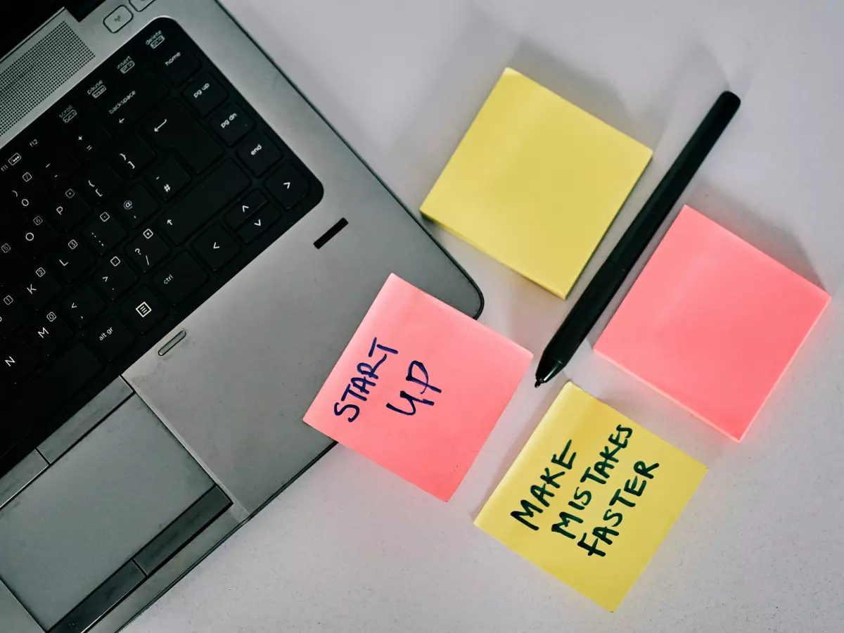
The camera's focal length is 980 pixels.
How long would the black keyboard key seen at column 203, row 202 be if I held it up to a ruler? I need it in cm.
4.4cm

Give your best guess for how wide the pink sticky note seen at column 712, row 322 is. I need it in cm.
8.4cm

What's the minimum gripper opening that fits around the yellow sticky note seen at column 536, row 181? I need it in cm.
8.6cm

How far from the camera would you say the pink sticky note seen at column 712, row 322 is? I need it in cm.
44.4cm

